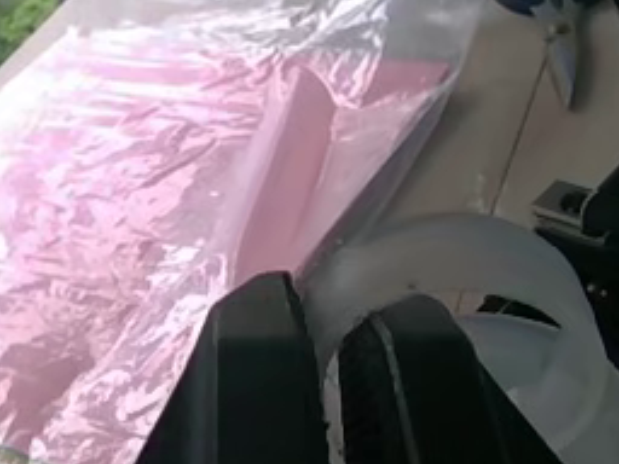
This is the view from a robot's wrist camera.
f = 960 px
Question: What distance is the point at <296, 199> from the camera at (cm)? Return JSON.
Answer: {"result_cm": 43.2}

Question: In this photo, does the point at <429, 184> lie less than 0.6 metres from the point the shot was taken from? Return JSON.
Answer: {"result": true}

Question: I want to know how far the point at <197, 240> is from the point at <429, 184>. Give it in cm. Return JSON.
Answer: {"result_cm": 10.7}

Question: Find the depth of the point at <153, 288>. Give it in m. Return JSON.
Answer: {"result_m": 0.406}

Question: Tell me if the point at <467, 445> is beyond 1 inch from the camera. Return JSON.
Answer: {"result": true}

